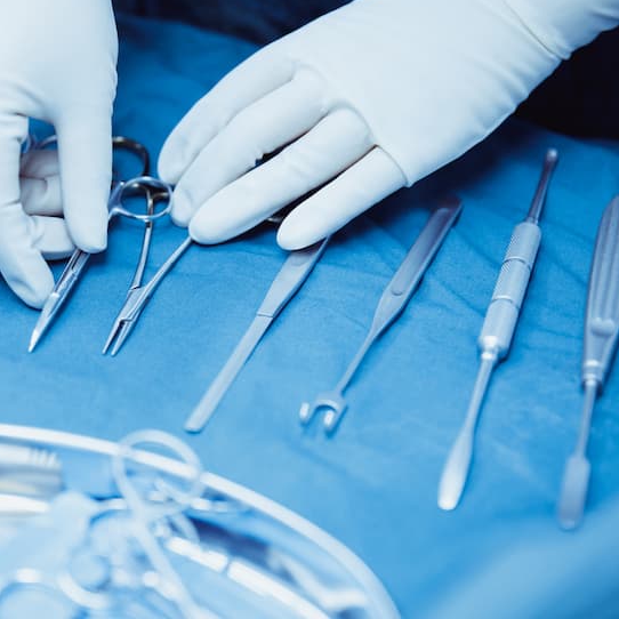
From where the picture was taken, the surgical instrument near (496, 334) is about 59.8 centimeters away.
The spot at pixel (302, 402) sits 58.7 centimeters from the camera.
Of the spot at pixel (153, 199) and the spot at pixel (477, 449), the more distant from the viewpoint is the spot at pixel (153, 199).
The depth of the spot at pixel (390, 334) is 62.2 centimeters.
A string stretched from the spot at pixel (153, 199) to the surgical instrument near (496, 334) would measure 19.4 centimeters.
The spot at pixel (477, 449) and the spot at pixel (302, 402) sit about 7.5 centimeters from each other.
